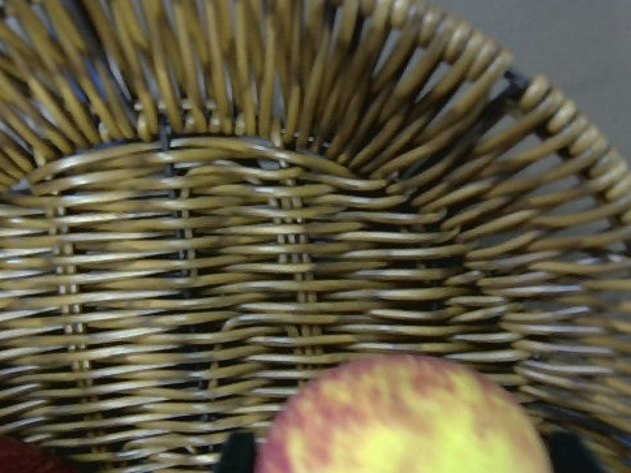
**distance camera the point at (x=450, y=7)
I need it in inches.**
Close to 6.0in.

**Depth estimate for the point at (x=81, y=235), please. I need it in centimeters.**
It's 16.1cm away.

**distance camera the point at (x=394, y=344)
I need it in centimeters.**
It's roughly 16.7cm from the lens.

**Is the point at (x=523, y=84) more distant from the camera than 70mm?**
Yes.

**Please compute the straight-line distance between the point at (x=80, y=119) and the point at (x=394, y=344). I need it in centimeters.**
Just about 9.8cm.

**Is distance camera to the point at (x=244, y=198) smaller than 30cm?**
Yes.

